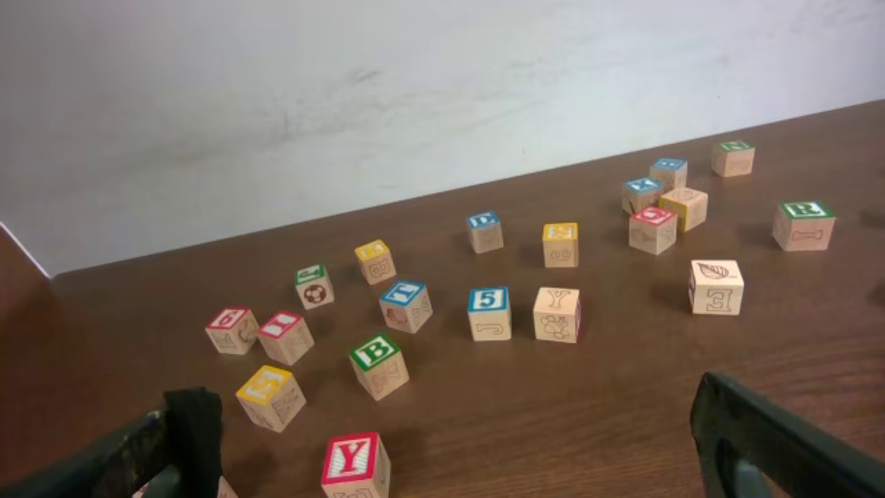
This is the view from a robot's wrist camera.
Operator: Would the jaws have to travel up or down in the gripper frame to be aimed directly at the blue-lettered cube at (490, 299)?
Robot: down
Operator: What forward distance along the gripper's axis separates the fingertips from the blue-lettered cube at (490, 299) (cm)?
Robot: 22.7
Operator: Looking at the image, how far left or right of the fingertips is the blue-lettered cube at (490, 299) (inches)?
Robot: right: 1.4
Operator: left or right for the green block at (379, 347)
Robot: left
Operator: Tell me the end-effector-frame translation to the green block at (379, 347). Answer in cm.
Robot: left: 4.6, down: 13.4, forward: 19.0
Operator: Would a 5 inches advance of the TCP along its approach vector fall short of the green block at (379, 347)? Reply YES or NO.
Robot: YES.
